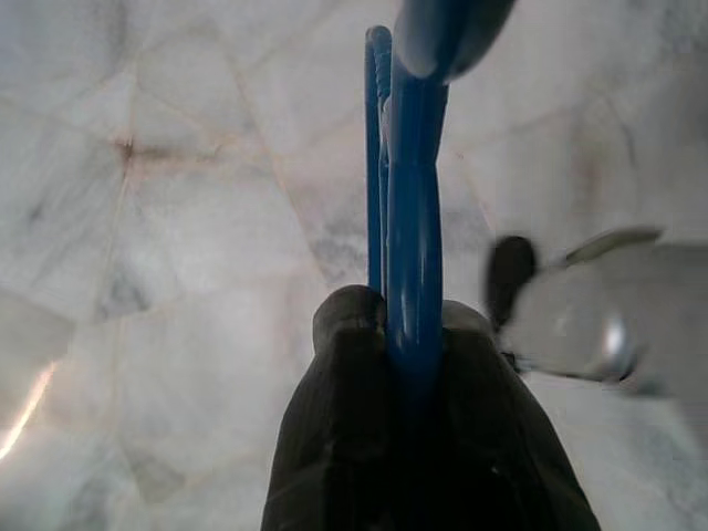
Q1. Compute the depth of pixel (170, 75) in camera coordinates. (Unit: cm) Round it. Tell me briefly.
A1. In camera coordinates, pixel (170, 75) has a depth of 69 cm.

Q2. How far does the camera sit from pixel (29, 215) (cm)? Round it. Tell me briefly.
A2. The z-distance from the camera to pixel (29, 215) is 77 cm.

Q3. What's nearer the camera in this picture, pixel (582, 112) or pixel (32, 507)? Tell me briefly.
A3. Looking at pixel (582, 112) and pixel (32, 507), the camera sits closer to pixel (582, 112).

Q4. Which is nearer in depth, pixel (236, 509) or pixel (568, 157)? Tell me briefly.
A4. Of pixel (236, 509) and pixel (568, 157), the shallower in depth is pixel (568, 157).

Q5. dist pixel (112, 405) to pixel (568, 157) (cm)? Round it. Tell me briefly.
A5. The straight-line distance between pixel (112, 405) and pixel (568, 157) is 83 cm.

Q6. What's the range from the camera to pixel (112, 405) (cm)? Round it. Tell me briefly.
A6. Pixel (112, 405) sits 78 cm from the camera.

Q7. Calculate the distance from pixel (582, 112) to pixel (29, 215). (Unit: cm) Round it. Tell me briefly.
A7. Straight-line distance, pixel (582, 112) to pixel (29, 215): 89 cm.

